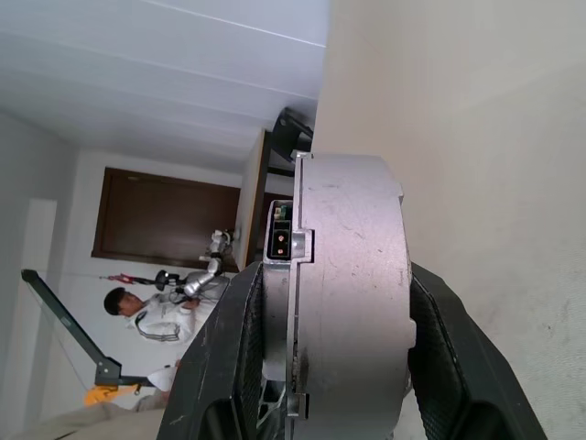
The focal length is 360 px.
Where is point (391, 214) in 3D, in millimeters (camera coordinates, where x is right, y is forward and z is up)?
(24, 83, 1)

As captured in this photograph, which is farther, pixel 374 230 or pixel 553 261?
pixel 553 261

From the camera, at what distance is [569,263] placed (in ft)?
0.56

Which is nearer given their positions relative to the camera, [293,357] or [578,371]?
[293,357]

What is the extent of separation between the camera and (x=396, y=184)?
8.8cm

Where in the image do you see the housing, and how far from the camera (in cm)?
(343, 302), 7.4 cm

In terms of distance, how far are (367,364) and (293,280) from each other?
0.87 inches

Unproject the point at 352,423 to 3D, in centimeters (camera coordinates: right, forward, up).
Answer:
(1.4, 7.6, -4.4)

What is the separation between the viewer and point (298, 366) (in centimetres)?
7.3

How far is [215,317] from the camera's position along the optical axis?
2.93 inches

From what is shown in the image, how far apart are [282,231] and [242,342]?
0.100 ft

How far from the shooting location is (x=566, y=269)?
0.569ft

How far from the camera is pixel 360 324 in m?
0.07

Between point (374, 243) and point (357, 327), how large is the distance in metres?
0.02

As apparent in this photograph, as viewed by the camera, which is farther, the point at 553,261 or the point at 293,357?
the point at 553,261

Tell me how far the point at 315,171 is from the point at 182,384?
5.5cm

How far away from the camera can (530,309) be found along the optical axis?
0.19 m

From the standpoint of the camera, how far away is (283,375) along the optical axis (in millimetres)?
87
